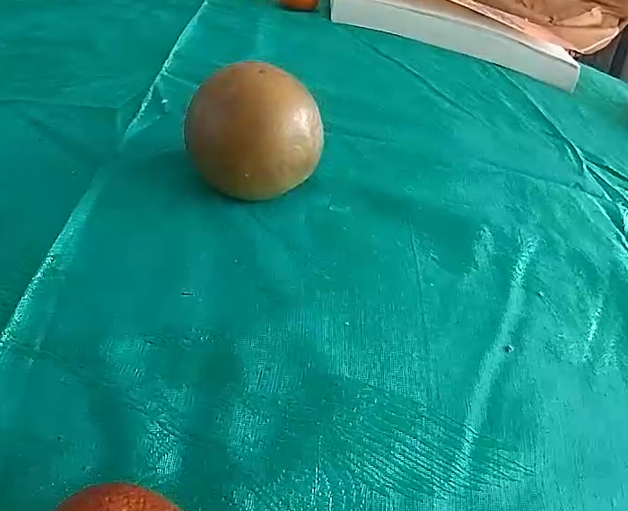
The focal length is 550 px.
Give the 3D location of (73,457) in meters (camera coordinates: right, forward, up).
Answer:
(-0.054, 0.110, -0.045)

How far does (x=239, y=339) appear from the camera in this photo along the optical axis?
14.7 cm

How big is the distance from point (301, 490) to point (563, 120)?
0.332 m

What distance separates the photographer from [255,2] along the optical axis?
0.420 metres

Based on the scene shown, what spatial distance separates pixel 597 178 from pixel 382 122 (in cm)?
13.2

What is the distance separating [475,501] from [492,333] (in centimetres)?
6.0

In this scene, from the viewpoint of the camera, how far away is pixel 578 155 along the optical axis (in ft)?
1.006

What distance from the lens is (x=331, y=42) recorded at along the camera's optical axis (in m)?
0.358

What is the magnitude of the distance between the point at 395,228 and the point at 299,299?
0.184 feet

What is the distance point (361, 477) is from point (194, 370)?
50 mm

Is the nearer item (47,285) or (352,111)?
(47,285)

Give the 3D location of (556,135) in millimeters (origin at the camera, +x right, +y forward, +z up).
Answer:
(156, 322, 81)

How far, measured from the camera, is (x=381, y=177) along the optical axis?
228 mm

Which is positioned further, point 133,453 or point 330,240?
point 330,240

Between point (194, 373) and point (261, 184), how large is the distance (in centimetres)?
7.6

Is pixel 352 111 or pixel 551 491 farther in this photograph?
pixel 352 111

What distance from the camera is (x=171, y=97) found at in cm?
25.4

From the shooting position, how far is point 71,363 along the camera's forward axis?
130 millimetres

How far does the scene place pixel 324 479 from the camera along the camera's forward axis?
120mm

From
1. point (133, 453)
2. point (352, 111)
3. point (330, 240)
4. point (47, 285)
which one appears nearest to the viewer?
point (133, 453)

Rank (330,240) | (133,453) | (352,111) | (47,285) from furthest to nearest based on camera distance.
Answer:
(352,111) > (330,240) > (47,285) > (133,453)

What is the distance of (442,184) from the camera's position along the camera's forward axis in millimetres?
235

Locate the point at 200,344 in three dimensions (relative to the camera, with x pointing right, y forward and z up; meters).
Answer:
(-0.030, 0.143, -0.024)
